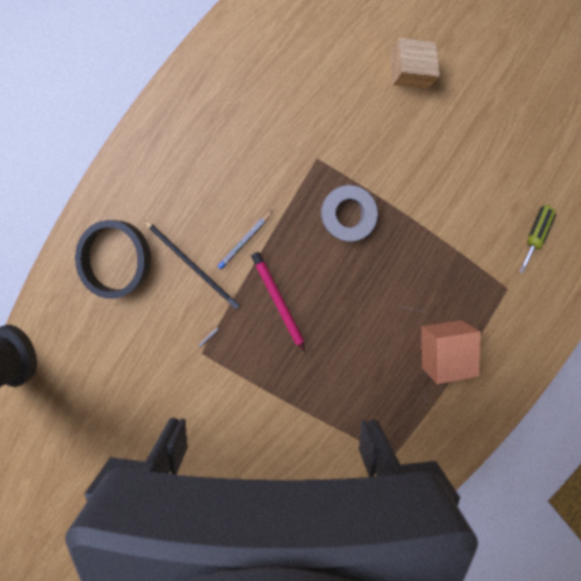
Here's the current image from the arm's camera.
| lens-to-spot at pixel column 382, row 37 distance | 39 cm. |
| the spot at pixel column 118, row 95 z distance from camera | 101 cm. |
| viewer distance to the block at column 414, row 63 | 36 cm. |
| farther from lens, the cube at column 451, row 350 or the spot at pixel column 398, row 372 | The spot at pixel column 398, row 372. |
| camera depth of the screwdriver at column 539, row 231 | 41 cm. |
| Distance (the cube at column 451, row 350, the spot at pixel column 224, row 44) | 44 cm. |
